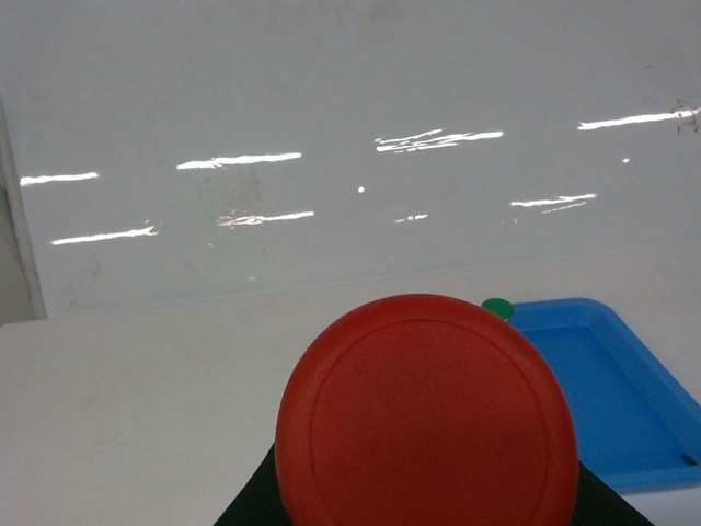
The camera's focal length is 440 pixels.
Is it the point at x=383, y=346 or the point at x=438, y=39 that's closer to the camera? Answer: The point at x=383, y=346
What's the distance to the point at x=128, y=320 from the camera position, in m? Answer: 0.69 metres
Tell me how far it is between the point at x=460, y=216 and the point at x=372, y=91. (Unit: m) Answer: 0.24 metres
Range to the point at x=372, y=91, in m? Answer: 0.67 metres
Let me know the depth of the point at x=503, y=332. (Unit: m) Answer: 0.07 metres
